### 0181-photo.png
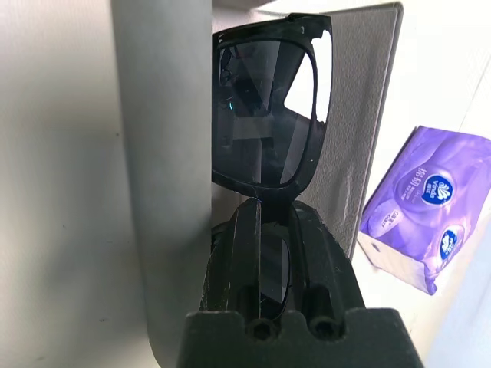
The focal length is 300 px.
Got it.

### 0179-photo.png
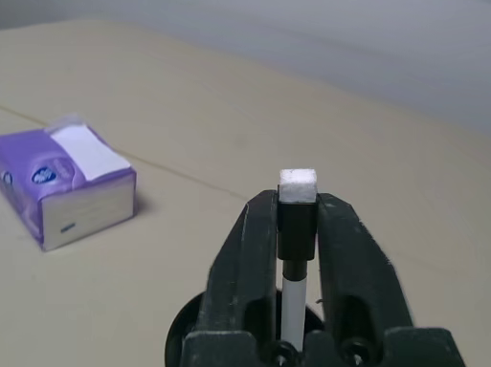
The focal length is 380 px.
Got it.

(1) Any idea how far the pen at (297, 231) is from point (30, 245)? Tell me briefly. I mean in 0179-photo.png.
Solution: Roughly 31.7 cm in a straight line.
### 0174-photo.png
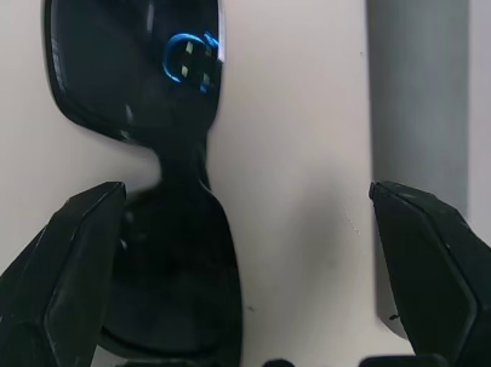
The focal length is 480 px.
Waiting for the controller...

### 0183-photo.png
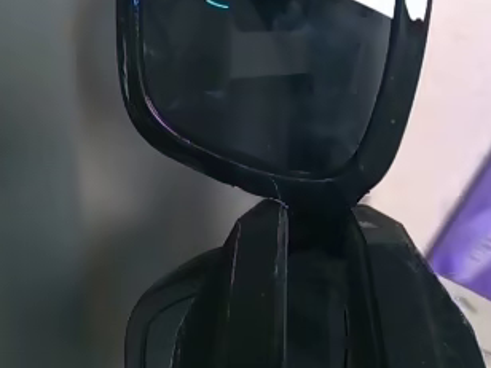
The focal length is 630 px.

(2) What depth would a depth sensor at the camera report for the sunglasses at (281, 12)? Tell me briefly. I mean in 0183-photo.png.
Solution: Roughly 10.7 cm from the viewpoint.
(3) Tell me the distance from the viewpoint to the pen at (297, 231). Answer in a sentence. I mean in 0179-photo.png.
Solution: The pen at (297, 231) sits about 12.6 cm away.
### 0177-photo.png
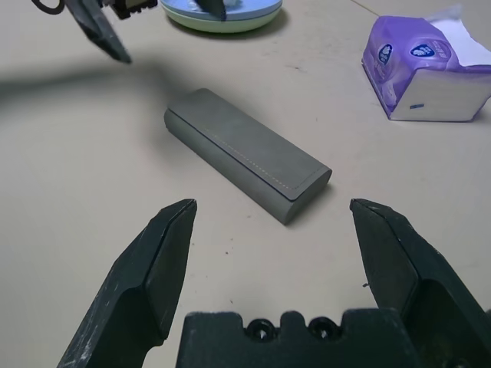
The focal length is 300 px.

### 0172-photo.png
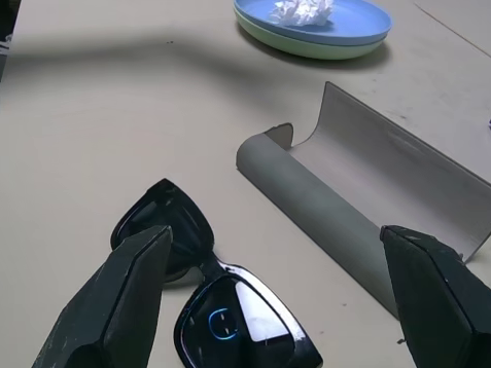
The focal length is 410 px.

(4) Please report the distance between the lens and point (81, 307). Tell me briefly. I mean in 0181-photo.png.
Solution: Maybe 11.3 cm.
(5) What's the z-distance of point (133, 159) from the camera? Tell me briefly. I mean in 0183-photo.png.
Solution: About 16.4 cm from the camera.
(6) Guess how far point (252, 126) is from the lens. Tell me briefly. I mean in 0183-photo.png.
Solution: Roughly 11.3 cm from the viewpoint.
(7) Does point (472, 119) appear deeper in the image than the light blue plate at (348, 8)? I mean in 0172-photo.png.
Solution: Nope.
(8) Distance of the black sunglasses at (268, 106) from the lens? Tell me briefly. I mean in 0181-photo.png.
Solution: Close to 11.0 cm.
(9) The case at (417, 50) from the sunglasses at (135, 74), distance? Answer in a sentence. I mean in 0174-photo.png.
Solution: That's roughly 9.1 cm.
